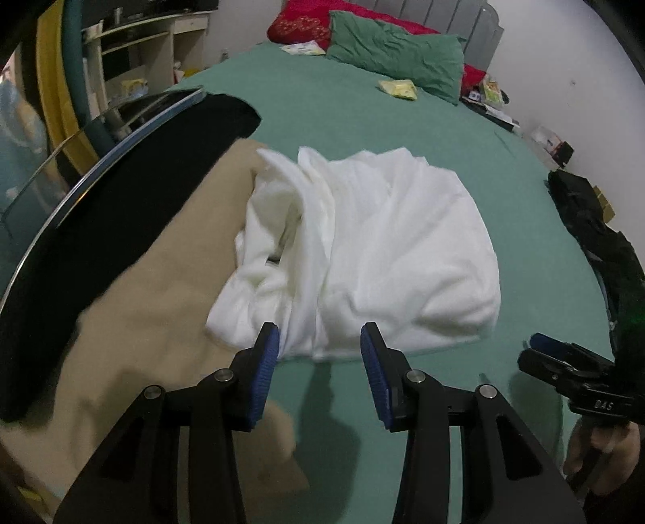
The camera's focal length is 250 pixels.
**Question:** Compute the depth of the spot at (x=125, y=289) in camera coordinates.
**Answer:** 98 millimetres.

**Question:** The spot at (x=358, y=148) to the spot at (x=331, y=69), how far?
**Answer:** 595 millimetres.

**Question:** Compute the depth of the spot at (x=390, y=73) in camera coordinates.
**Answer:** 783 millimetres.

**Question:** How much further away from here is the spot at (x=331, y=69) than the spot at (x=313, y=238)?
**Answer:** 514 millimetres.

